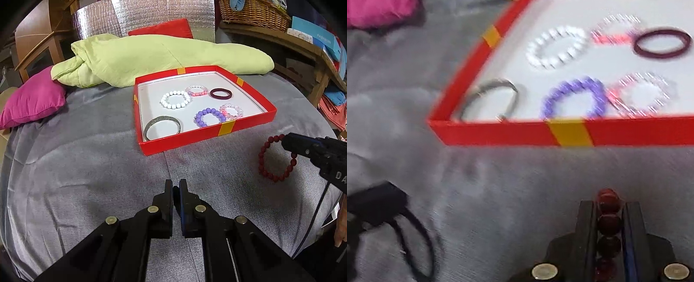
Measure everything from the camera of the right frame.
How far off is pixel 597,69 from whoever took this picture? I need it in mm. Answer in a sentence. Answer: Pixel 597,69 has a depth from the camera of 266 mm.
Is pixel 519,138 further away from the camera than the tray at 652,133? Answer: yes
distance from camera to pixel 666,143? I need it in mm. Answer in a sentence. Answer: From the lens, pixel 666,143 is about 189 mm away.
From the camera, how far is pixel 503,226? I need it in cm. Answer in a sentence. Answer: Pixel 503,226 appears at a camera distance of 20.4 cm.
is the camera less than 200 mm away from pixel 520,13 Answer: no
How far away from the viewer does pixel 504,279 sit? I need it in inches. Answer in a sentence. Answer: Pixel 504,279 has a depth from the camera of 7.0 in.
